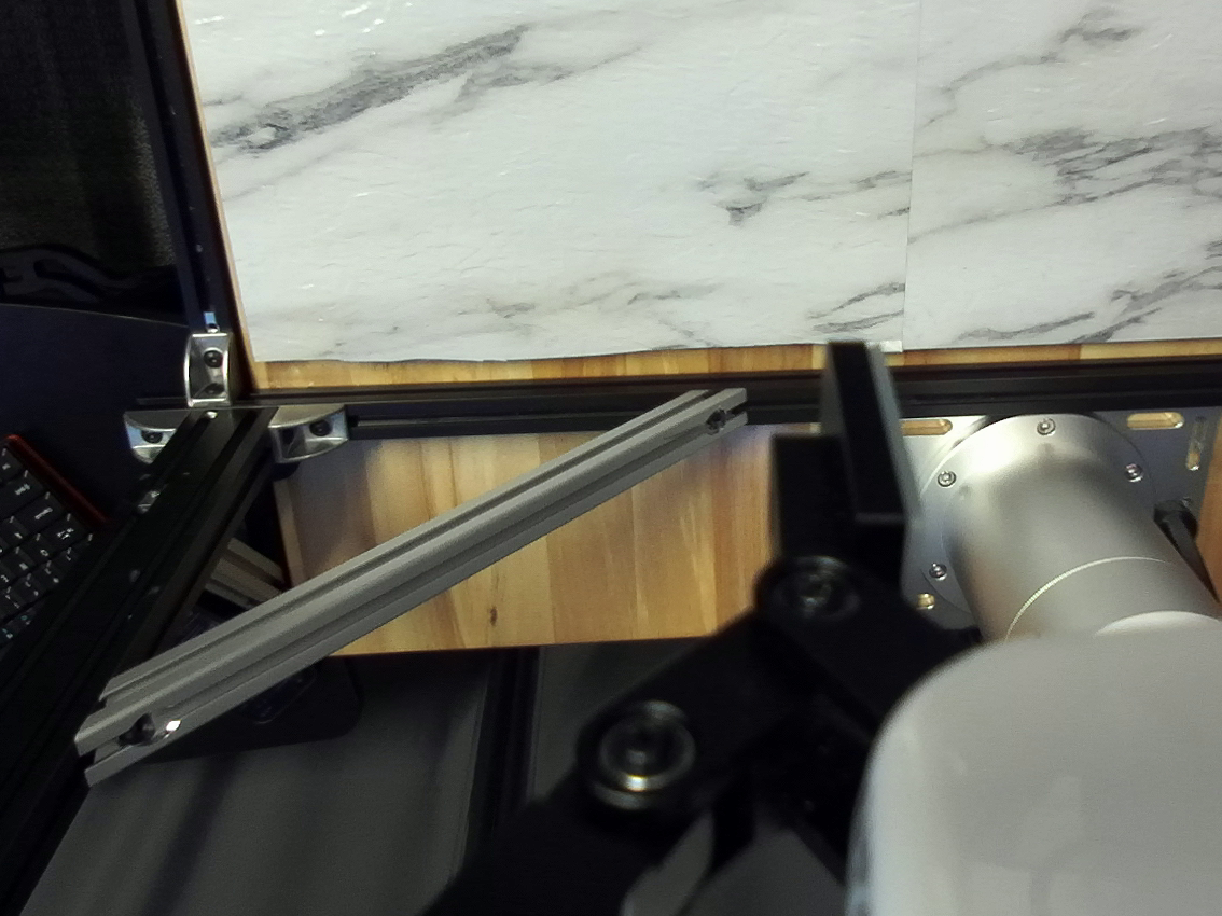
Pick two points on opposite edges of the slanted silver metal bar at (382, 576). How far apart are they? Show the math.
Real size ≈ 28.6 cm
Opposite edges: (76, 746), (716, 392)
Apparent size = √((716 − 76)² + (746 − 392)²) = 731 px
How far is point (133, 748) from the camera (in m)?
0.348
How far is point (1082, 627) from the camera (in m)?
0.440
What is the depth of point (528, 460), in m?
0.562
